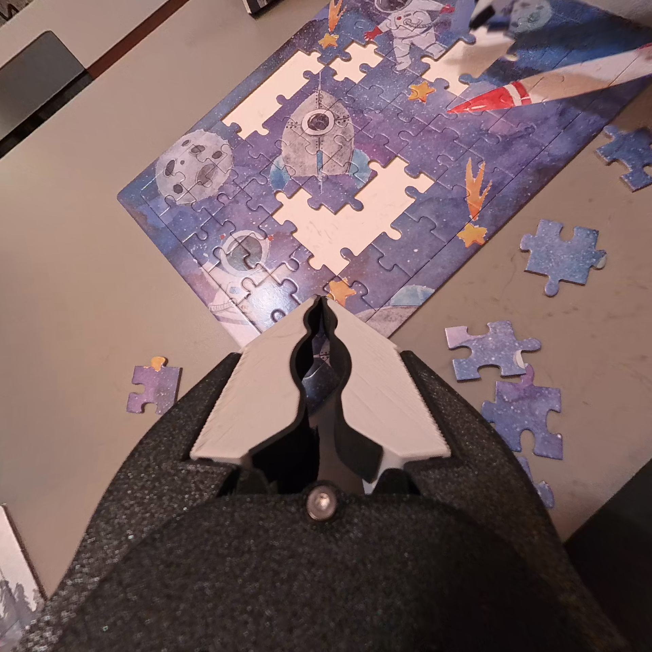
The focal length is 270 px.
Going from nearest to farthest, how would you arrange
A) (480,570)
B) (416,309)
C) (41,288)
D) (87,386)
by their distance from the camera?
(480,570)
(416,309)
(87,386)
(41,288)

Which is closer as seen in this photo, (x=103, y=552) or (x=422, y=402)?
(x=103, y=552)

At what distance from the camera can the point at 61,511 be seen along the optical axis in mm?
155

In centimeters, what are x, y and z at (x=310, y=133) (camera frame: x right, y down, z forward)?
(-1.1, -13.2, 18.7)

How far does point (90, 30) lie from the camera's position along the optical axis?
0.263 metres

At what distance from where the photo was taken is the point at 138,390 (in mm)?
166

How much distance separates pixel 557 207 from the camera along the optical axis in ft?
0.481

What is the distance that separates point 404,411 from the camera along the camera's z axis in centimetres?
7.4

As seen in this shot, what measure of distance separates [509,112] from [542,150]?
0.032m

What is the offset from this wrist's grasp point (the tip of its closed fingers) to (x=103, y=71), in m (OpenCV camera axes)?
(-0.202, -0.216, 0.095)

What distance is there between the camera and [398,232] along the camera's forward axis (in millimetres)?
160

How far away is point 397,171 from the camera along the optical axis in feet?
0.555

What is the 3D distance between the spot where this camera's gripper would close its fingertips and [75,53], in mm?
356

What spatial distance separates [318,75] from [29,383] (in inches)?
11.41

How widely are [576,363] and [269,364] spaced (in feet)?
0.465

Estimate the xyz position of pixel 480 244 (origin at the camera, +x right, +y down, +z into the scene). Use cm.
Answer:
(8.4, -4.4, 14.9)

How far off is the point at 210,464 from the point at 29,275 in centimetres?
24.9

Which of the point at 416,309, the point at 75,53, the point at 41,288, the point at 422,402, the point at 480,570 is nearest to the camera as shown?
the point at 480,570

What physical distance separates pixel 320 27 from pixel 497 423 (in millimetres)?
298

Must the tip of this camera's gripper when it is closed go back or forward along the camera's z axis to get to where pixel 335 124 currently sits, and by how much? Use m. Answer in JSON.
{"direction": "forward", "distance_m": 0.033}

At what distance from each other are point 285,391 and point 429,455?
0.135 feet

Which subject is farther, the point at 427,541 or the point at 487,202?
the point at 487,202

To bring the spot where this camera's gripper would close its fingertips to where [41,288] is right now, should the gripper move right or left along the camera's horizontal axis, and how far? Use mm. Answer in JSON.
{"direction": "left", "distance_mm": 205}

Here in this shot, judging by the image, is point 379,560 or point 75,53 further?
point 75,53

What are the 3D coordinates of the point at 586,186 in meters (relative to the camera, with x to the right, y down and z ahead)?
(0.140, -0.075, 0.147)

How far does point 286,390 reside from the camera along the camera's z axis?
80 mm

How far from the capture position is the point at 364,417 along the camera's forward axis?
2.86 inches
